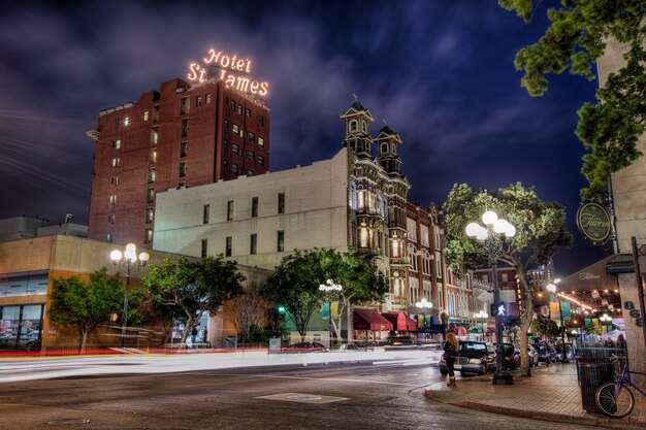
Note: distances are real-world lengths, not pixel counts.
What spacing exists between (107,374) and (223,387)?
7855mm

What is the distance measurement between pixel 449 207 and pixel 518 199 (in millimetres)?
3015

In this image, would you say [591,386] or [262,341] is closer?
[591,386]

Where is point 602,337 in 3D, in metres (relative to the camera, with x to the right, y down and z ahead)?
(17.18, 7.56, 33.09)

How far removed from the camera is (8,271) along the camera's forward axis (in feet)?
125

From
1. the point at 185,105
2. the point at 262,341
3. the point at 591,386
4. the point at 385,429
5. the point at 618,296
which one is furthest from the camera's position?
the point at 185,105

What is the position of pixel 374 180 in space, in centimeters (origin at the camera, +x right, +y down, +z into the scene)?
(591, -394, 6225)

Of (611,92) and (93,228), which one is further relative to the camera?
(93,228)

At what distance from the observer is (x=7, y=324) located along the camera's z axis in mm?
38000

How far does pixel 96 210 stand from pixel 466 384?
227 feet

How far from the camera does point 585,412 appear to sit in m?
11.6

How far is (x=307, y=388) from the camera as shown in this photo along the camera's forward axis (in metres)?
17.0

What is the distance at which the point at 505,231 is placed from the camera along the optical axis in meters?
17.8

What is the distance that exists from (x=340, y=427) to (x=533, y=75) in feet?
28.3

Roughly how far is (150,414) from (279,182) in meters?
50.3

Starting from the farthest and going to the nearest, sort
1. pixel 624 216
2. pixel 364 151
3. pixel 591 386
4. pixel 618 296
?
pixel 364 151
pixel 618 296
pixel 624 216
pixel 591 386

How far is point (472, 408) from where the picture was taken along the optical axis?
1301 centimetres

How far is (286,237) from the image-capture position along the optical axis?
59.0 m

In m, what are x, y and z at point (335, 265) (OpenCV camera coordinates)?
(1.15, 4.51, 47.94)

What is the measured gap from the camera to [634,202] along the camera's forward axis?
61.2 feet

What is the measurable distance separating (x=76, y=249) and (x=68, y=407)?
28.7 metres

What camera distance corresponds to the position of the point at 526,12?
38.5 feet
